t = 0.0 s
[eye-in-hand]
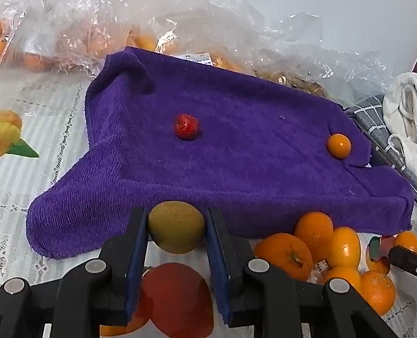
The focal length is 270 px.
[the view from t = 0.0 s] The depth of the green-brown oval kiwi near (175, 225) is 4.4 inches.
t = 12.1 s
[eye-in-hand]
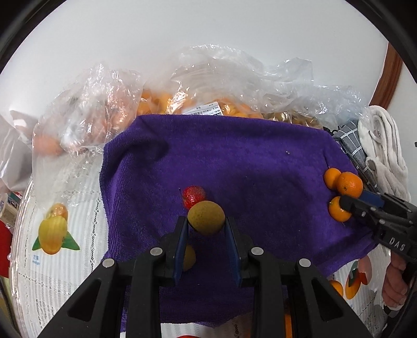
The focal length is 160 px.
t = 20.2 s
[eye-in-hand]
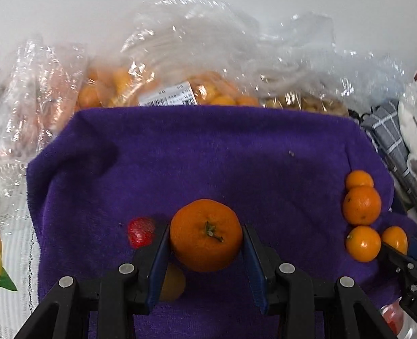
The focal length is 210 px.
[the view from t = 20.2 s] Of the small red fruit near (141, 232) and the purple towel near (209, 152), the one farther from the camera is the purple towel.
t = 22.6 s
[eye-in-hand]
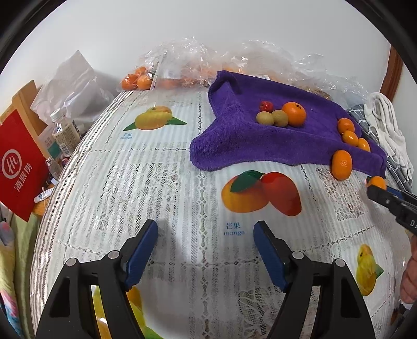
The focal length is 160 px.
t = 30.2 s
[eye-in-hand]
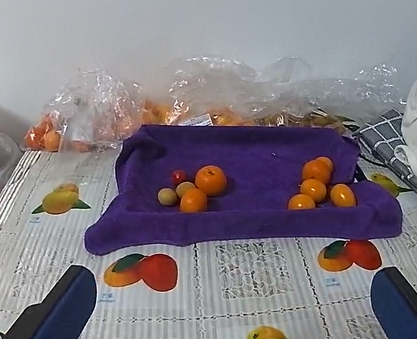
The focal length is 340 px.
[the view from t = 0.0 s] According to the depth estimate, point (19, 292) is 2.3 inches from the camera.
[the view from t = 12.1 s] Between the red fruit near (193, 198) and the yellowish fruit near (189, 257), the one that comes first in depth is the yellowish fruit.
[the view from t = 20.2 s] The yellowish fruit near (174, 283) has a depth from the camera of 4.2 inches.
